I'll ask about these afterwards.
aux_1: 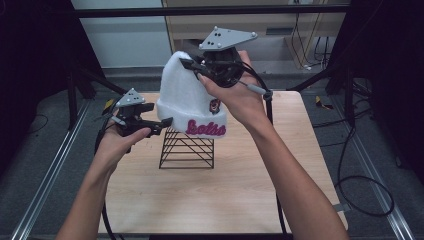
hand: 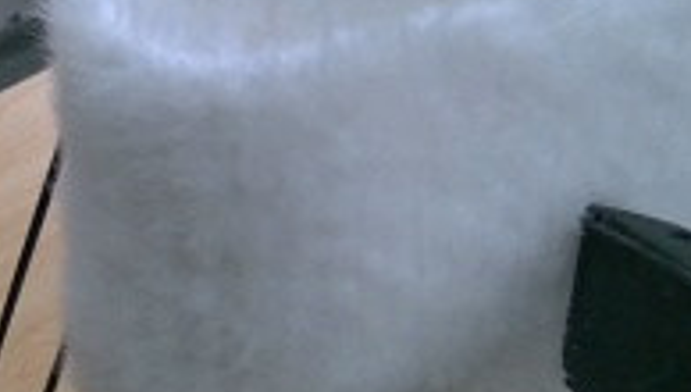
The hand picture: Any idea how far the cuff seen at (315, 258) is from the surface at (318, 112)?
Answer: About 0.02 meters.
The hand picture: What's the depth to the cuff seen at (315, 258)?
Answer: About 0.10 meters.
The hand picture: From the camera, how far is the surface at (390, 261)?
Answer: About 0.10 meters.
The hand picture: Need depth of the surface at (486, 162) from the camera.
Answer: About 0.10 meters.
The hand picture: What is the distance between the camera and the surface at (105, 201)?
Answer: About 0.09 meters.
